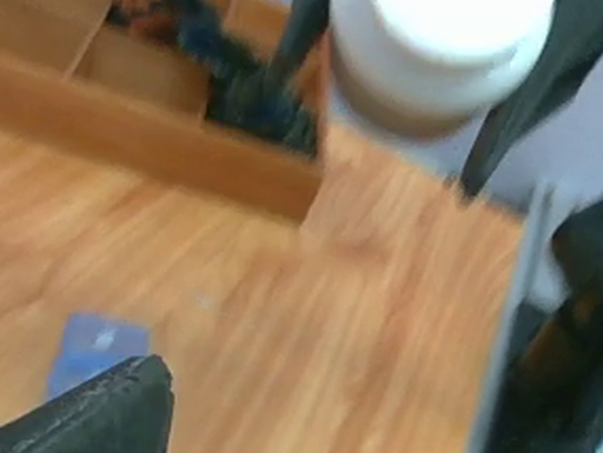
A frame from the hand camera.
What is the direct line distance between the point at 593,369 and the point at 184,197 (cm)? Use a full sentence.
The point at 593,369 and the point at 184,197 are 29 centimeters apart.
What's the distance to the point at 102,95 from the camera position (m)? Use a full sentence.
The z-distance from the camera to the point at 102,95 is 0.54 meters.
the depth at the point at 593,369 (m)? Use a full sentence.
The camera sees the point at 593,369 at a depth of 0.47 meters.
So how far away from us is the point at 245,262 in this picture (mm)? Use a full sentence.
From the lens, the point at 245,262 is about 537 millimeters away.
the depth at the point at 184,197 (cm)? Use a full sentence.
The point at 184,197 appears at a camera distance of 57 centimeters.
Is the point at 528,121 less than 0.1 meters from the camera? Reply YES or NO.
NO.
